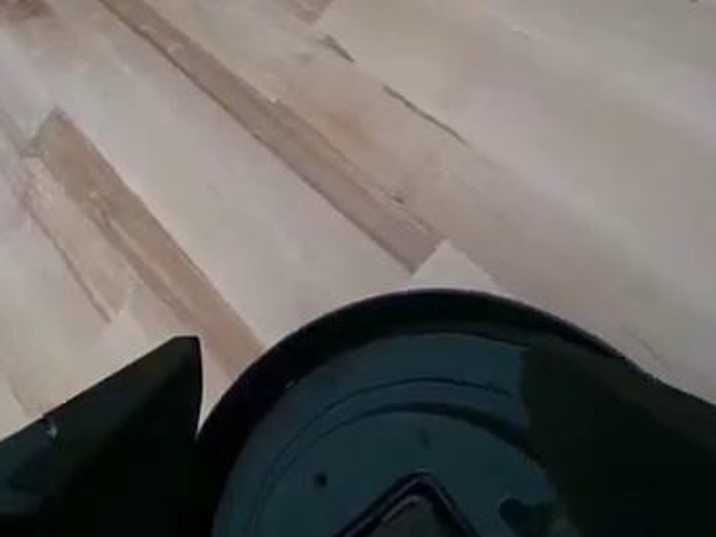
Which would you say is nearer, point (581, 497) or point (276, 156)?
point (581, 497)

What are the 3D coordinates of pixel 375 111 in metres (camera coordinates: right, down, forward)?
(0.007, -0.073, 0.292)

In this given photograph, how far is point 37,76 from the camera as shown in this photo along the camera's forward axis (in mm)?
424

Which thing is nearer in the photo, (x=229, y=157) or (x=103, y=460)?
(x=103, y=460)

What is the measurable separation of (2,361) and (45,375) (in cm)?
4.1

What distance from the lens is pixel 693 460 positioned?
0.069 meters

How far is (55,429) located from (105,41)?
1.296 ft

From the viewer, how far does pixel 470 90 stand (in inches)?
10.77

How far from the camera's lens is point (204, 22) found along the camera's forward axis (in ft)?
1.184

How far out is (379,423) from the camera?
0.723 ft

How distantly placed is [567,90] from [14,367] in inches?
12.99

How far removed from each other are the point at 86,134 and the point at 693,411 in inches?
15.13

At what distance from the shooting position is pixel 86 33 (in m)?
0.411

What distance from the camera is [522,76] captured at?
0.265 m

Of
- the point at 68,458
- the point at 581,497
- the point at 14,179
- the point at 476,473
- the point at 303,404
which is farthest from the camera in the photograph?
the point at 14,179

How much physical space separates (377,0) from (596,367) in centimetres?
26.2

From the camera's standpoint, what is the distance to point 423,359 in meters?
0.223

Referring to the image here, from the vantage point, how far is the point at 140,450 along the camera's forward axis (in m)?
0.073

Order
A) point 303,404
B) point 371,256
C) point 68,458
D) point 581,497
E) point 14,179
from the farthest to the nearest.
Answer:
point 14,179, point 371,256, point 303,404, point 581,497, point 68,458

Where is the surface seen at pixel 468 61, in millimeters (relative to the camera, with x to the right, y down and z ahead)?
(48, -91, 277)

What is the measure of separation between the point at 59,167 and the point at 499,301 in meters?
0.302

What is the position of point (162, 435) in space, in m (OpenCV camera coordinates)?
(-0.025, 0.021, 0.079)
